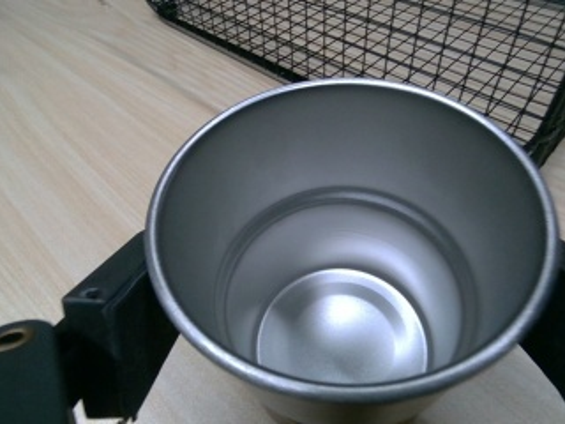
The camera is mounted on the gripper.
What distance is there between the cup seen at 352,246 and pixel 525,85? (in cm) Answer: Somewhere around 18.6cm.
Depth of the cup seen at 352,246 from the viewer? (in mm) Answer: The camera is 114mm from the cup seen at 352,246.
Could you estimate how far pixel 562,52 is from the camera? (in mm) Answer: It's about 239mm away.
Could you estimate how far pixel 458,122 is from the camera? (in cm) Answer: 7.8cm or so.
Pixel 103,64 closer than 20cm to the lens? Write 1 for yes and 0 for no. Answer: 0
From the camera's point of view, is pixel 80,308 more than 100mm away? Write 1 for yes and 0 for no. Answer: 0
